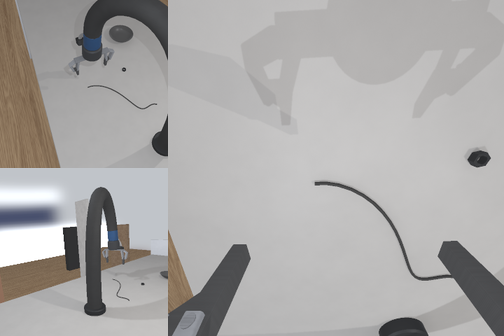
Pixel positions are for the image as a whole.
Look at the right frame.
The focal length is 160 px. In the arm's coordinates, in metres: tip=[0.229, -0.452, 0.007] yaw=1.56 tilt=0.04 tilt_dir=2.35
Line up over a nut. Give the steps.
Nut: at (481, 160)
Where the gripper would land: (329, 174)
Error right in the picture ~ 0.173 m
Error up in the picture ~ 0.012 m
Picture right, in the arm's axes = (cos(yaw), sin(yaw)) = (cos(1.56), sin(1.56)) = (0.011, 1.000)
Picture up, in the arm's axes = (-sin(yaw), cos(yaw)) = (-1.000, 0.011)
Move = error right * picture right + error up * picture up = 0.173 * (0.011, 1.000) + 0.012 * (-1.000, 0.011) = (-0.010, 0.173) m
Goal = tip + move = (0.229, -0.452) + (-0.010, 0.173) = (0.219, -0.279) m
Distance to move = sqrt((-0.010)**2 + 0.173**2) = 0.173 m
Lined up before the move (within 0.02 m)? 0.173 >= 0.02, so no
